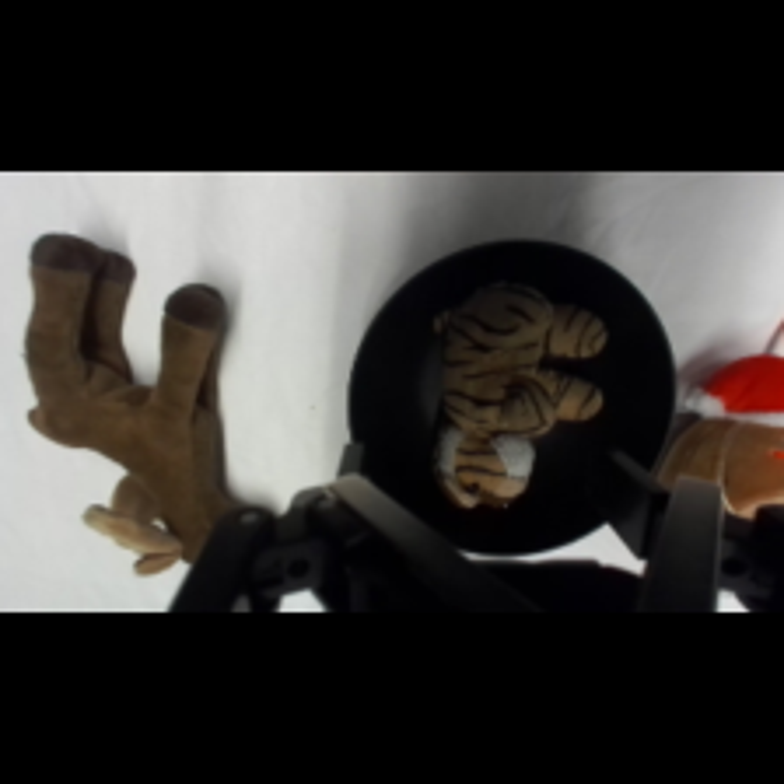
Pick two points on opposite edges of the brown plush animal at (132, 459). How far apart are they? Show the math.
Actual size ~ 19.8 cm
Opposite edges: (121, 253), (139, 571)
Apparent size = sqrt((139 - 121)**2 + (571 - 253)**2) = 319 px
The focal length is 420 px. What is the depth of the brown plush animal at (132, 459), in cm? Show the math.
Distance from the camera = focal length * actual size / apparent size = 420 * 19.8 / 319 = 26.1 cm
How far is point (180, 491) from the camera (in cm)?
26.2
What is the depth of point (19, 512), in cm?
32.1
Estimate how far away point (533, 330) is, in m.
0.22
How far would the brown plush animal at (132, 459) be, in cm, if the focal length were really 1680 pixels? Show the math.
Distance from the camera = focal length * actual size / apparent size = 1680 * 19.8 / 319 = 104.3 cm
